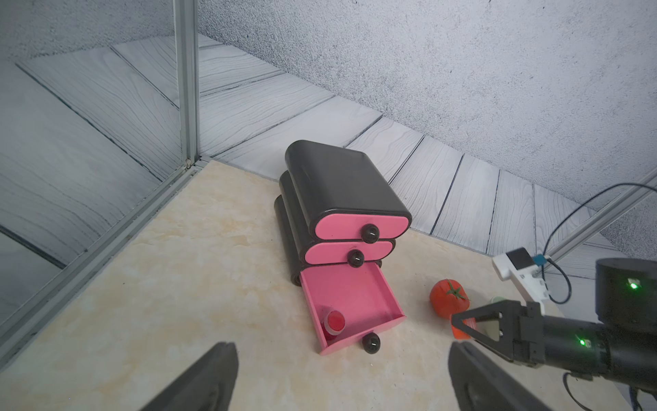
depth diff pixel x=544, y=250 - pixel x=318, y=53 = 269 millimeters
farther from lens, pixel x=516, y=277 or pixel x=545, y=390 = pixel x=545, y=390
pixel x=416, y=351 compared to pixel x=155, y=166, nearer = pixel x=416, y=351
sensor-to-pixel x=295, y=107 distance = 534 millimeters
distance from pixel x=318, y=53 to pixel x=544, y=250 = 885 millimeters
range pixel x=155, y=166 to pixel x=295, y=107 = 324 millimeters
direct distance pixel x=416, y=351–pixel x=516, y=277 = 213 millimeters
